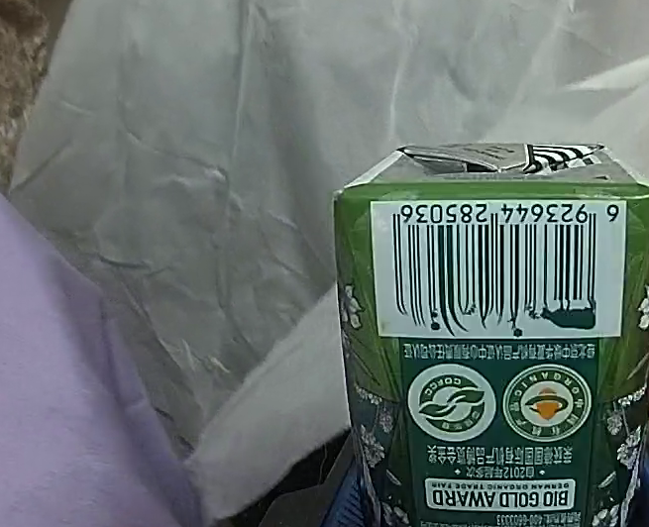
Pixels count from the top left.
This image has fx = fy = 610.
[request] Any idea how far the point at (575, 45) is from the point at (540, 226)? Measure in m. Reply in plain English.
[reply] From the point at (575, 45) to the point at (540, 226) it is 0.308 metres.
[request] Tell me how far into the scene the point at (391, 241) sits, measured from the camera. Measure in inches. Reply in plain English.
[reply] From the viewpoint of this photo, the point at (391, 241) is 3.4 inches away.
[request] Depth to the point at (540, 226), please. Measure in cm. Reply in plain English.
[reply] The point at (540, 226) lies at roughly 7.9 centimetres from the camera.
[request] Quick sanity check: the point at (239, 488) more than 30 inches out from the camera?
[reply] no
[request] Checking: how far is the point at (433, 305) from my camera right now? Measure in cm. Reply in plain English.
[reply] From where the picture was taken, the point at (433, 305) is about 8.5 centimetres away.
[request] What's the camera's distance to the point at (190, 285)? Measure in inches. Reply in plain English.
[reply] Relative to the camera, the point at (190, 285) sits at a depth of 26.9 inches.
